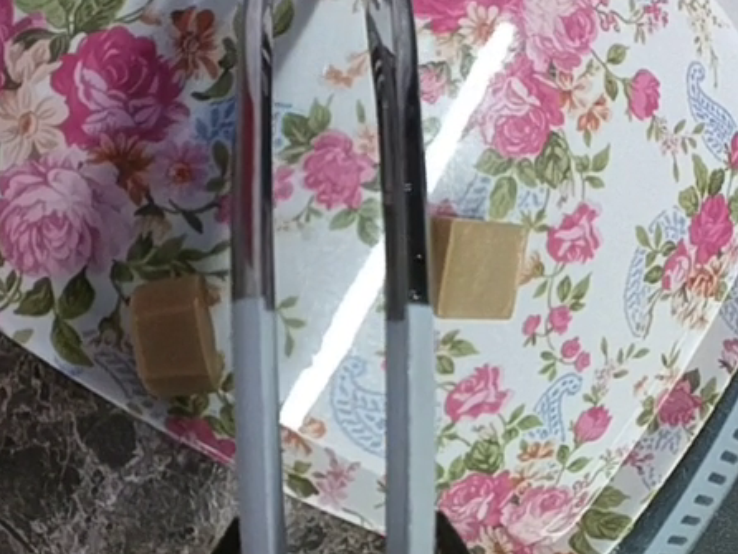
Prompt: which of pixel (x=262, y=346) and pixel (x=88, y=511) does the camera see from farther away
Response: pixel (x=88, y=511)

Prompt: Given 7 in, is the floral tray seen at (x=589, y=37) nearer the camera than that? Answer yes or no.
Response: yes

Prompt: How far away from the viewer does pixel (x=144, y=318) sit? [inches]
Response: 4.3 in

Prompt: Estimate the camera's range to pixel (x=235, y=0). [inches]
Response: 4.6 in

